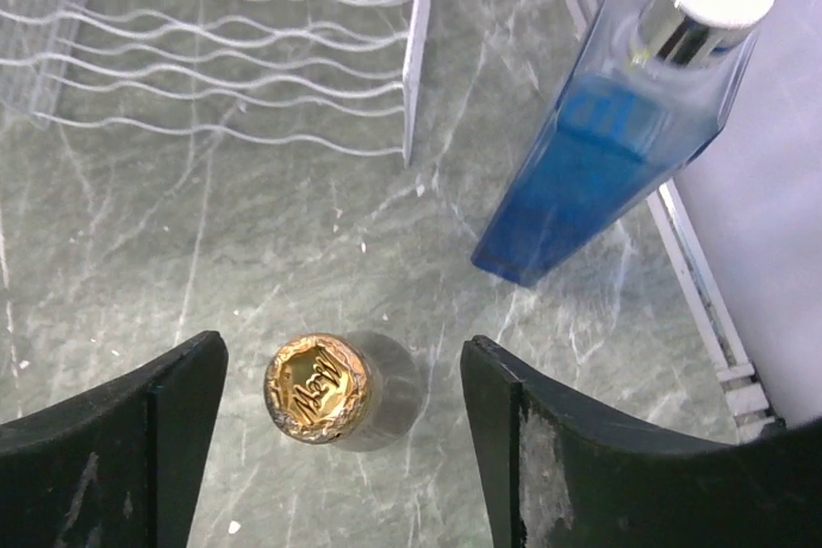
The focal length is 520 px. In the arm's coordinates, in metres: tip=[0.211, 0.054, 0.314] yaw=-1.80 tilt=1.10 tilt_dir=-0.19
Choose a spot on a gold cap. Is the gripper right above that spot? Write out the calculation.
Gold cap: pixel (317, 387)
Where the gripper would land: (347, 352)
Error right in the picture ≈ -0.009 m
Error up in the picture ≈ -0.010 m
Picture right, in the arm's axes = (cos(yaw), sin(yaw)) = (cos(-1.80), sin(-1.80)) = (-0.227, -0.974)
Picture up, in the arm's axes = (-sin(yaw), cos(yaw)) = (0.974, -0.227)
Move = error right × picture right + error up × picture up = -0.009 × (-0.227, -0.974) + (-0.010) × (0.974, -0.227) = (-0.008, 0.011) m
Target = tip + move = (0.211, 0.054) + (-0.008, 0.011) = (0.203, 0.065) m
Distance to move = √((-0.008)² + 0.011²) = 0.014 m
Lined up (within 0.02 m)? 0.014 < 0.02, so yes
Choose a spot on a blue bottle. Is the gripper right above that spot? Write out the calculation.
Blue bottle: pixel (639, 112)
Where the gripper would land: (347, 352)
Error right in the picture ≈ 0.110 m
Error up in the picture ≈ 0.093 m
Picture right, in the arm's axes = (cos(yaw), sin(yaw)) = (cos(-1.80), sin(-1.80)) = (-0.227, -0.974)
Picture up, in the arm's axes = (-sin(yaw), cos(yaw)) = (0.974, -0.227)
Move = error right × picture right + error up × picture up = 0.110 × (-0.227, -0.974) + 0.093 × (0.974, -0.227) = (0.066, -0.128) m
Target = tip + move = (0.211, 0.054) + (0.066, -0.128) = (0.277, -0.074) m
Distance to move = √(0.066² + (-0.128)²) = 0.144 m
Lined up (within 0.02 m)? 0.144 ≥ 0.02, so no
